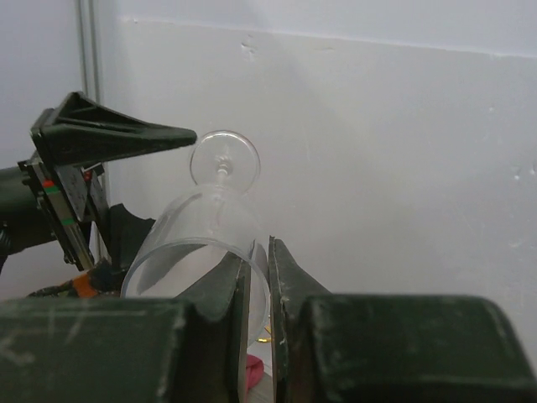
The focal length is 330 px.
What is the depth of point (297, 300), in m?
0.078
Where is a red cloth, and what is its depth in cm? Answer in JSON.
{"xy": [254, 364], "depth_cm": 61.7}
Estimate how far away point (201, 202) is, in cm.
15.4
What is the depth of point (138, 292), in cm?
13.0
